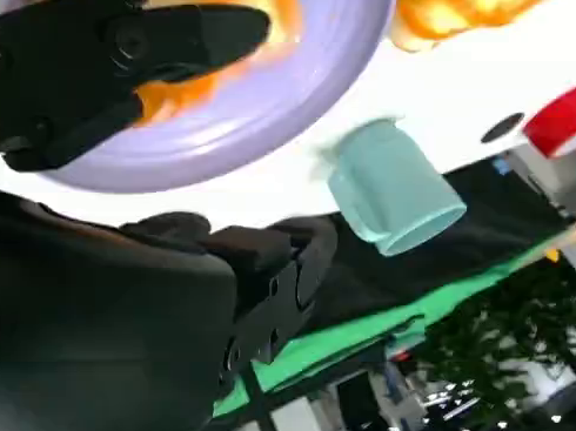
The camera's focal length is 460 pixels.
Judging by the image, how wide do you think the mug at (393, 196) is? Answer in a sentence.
The mug at (393, 196) measures 11.5 cm across.
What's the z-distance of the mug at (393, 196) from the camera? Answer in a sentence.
Measured from the camera, the mug at (393, 196) is 35.4 cm away.
